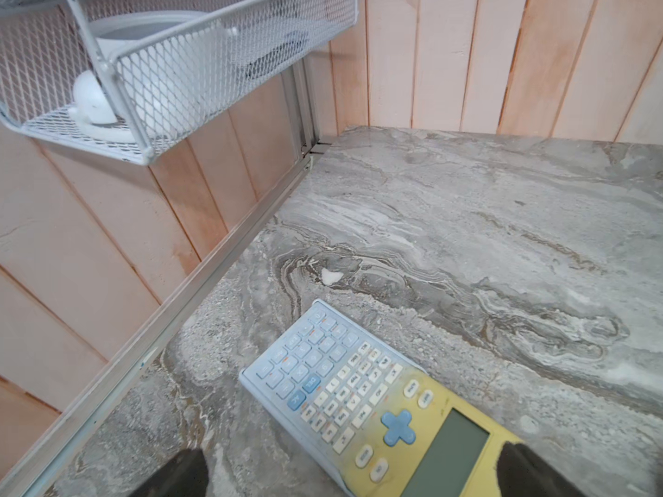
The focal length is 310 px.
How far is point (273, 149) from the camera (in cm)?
46.2
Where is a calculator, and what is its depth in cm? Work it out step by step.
Pixel: (378, 420)
Edges: (341, 487), (424, 373)
Apparent span = √((424 - 341)² + (487 - 373)²) = 141 px
Actual span ≈ 7.6 cm
Depth = focal length × actual span / apparent span = 310 × 7.6 / 141 = 16.7 cm
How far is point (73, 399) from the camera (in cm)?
27.7
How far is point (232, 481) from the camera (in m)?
0.182
